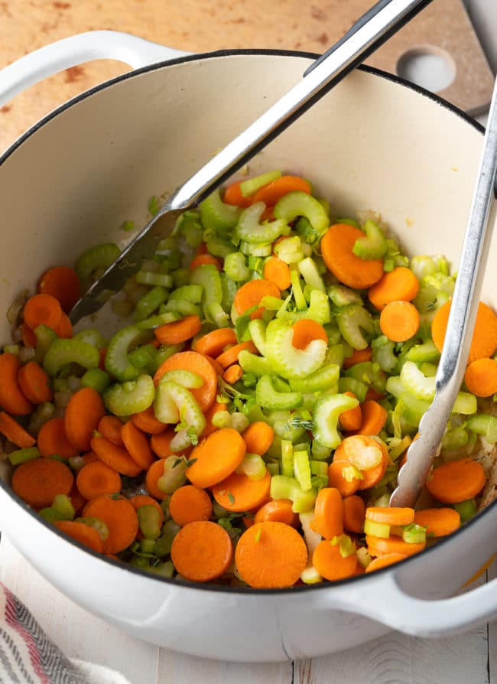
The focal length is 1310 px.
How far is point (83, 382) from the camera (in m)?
0.649
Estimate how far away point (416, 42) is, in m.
0.773
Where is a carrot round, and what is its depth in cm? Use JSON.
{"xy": [271, 555], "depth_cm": 59.1}
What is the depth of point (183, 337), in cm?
66.4
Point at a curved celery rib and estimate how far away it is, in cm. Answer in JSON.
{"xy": [69, 355], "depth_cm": 65.1}
